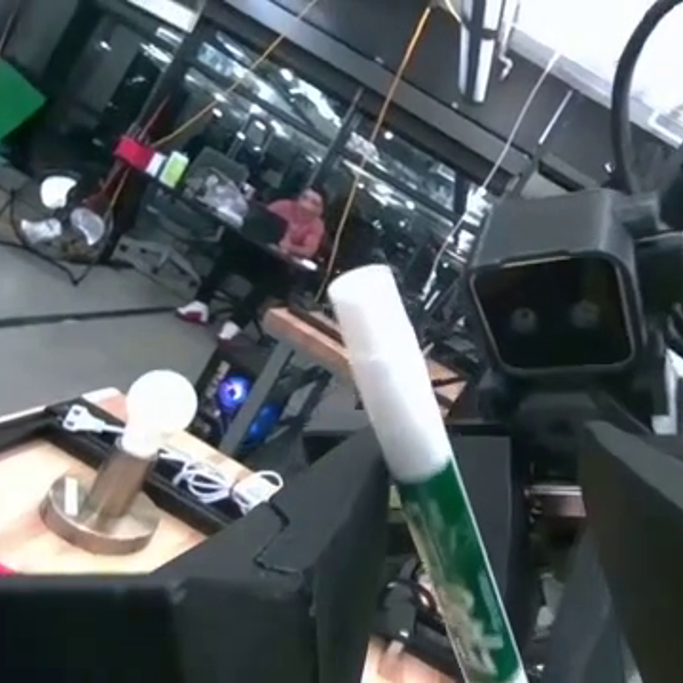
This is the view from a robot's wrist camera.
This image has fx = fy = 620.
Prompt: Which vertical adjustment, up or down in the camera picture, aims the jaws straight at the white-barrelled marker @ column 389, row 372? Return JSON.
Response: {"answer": "up"}

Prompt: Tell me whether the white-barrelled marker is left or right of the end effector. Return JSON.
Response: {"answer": "left"}

